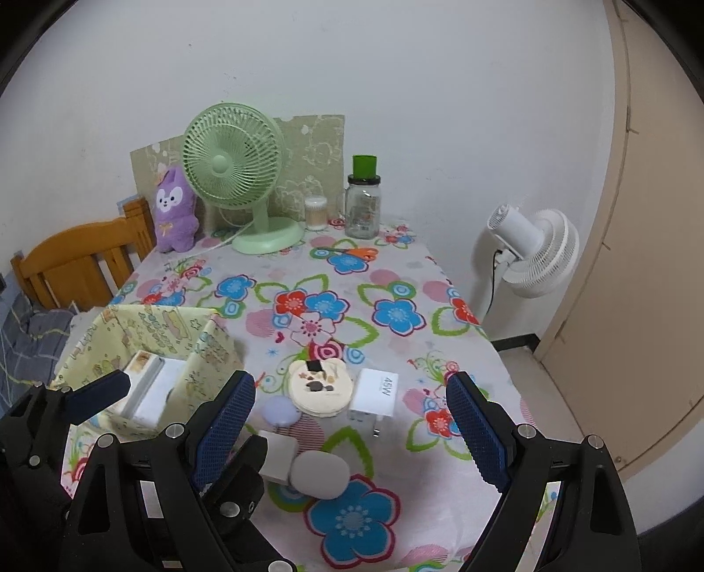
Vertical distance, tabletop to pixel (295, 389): 1.6 centimetres
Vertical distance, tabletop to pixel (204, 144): 25.0 centimetres
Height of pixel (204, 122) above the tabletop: 29.2 centimetres
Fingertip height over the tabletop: 15.7 centimetres
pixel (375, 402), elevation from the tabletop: 2.5 centimetres
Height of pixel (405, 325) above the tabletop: 0.0 centimetres
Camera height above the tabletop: 26.6 centimetres
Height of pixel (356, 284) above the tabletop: 0.0 centimetres
